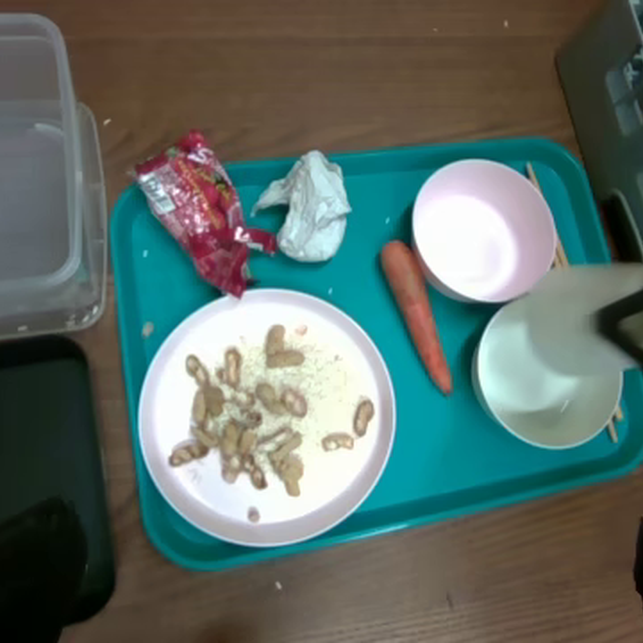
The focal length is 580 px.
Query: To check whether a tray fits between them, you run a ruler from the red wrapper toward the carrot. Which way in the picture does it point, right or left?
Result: right
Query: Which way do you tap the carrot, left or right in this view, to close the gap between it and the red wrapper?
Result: left
